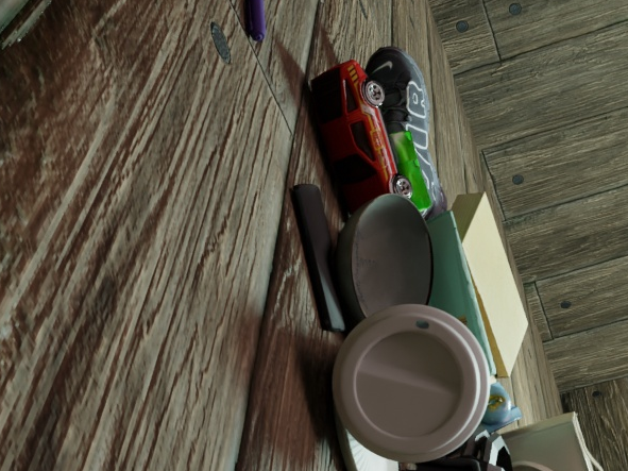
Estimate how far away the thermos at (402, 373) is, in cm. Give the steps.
Edge pixels: (411, 303), (411, 463)
Actual size across the view ≈ 14.6 cm
Apparent size = 463 - 303 = 160 px
Focal length ≈ 980 px
Distance = focal length * actual size / apparent size = 980 * 14.6 / 160 = 89.4 cm
